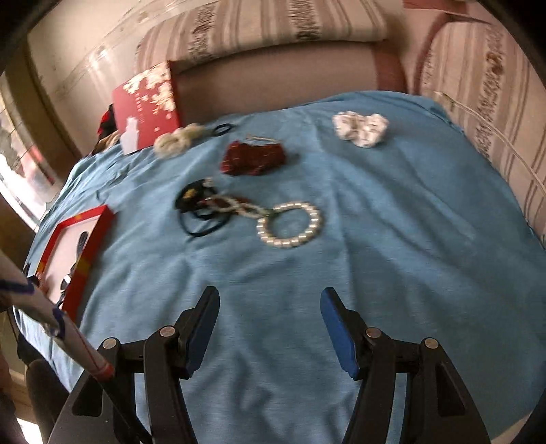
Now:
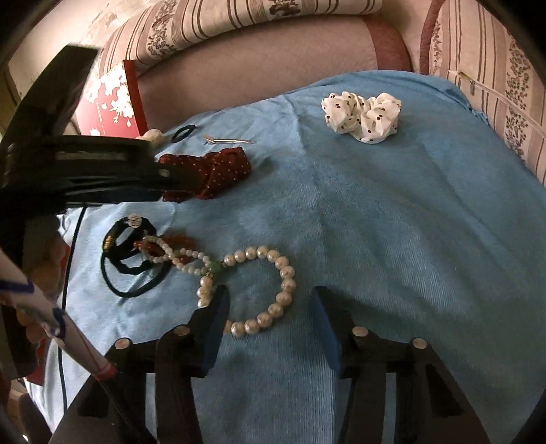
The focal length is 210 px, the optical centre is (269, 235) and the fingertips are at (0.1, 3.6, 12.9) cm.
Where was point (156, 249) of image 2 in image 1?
[221, 203]
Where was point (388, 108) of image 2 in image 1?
[378, 125]
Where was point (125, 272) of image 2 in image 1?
[195, 218]
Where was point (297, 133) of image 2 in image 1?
[316, 137]
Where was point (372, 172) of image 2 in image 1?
[365, 166]
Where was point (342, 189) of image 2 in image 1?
[347, 172]
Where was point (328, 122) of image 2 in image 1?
[337, 132]
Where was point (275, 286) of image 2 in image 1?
[308, 221]
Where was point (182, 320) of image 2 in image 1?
[246, 245]
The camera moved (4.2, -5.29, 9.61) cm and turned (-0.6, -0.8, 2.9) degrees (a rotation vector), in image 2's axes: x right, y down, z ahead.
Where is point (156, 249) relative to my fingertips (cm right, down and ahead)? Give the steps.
Match in image 1: (221, 203)
Lens distortion: too large to triangulate
Depth ≈ 16.8 cm
Right of the camera ≈ -10.1 cm
Down from the camera ≈ 1.2 cm
Offset = (right, down, depth) − fingertips = (-10.1, 1.2, 16.8) − (0.1, 3.6, 12.9) = (-10.2, -2.4, 3.9) cm
Would the fingertips close on that exact spot? no
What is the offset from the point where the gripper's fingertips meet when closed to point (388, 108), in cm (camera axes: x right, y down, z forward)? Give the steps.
Match in image 1: (378, 125)
Lens distortion: too large to triangulate
Depth ≈ 15.8 cm
Right of the camera ≈ 12.0 cm
Down from the camera ≈ -12.8 cm
Offset = (right, down, depth) − fingertips = (12.0, -12.8, 15.8) − (0.1, 3.6, 12.9) = (11.9, -16.4, 2.9) cm
Would the fingertips close on that exact spot? no
